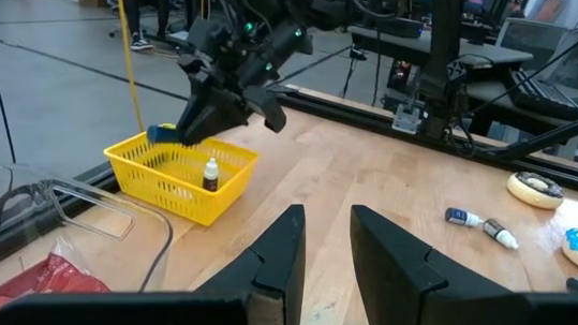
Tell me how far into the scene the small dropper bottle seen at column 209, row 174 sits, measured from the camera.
Close to 0.404 metres.
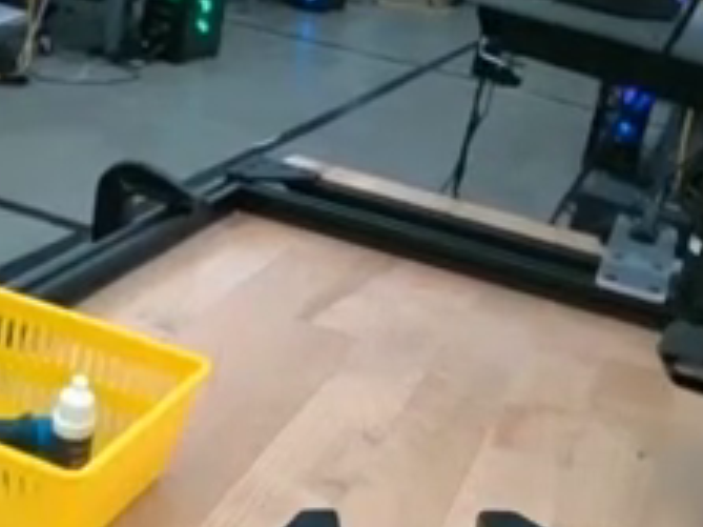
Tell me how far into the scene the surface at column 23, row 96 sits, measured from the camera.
Close to 3.995 metres.
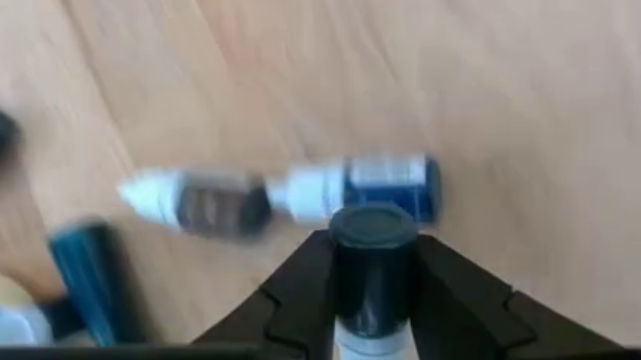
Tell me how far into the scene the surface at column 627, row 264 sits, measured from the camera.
Close to 0.124 metres.
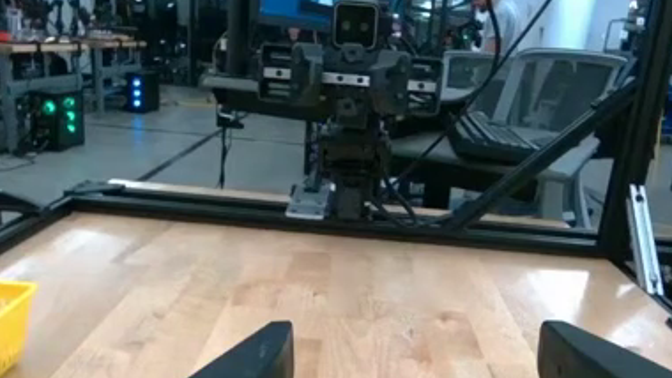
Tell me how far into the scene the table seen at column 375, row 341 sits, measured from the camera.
Close to 0.491 metres.
